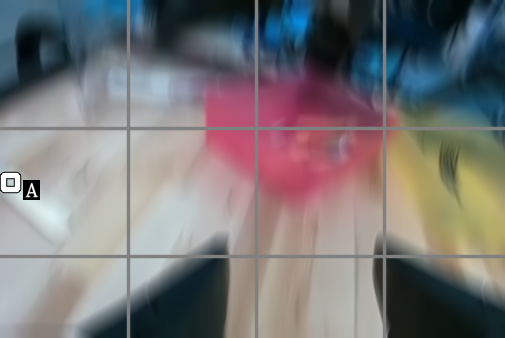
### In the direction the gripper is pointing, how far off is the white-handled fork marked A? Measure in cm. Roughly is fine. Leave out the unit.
23

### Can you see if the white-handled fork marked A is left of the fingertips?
Yes

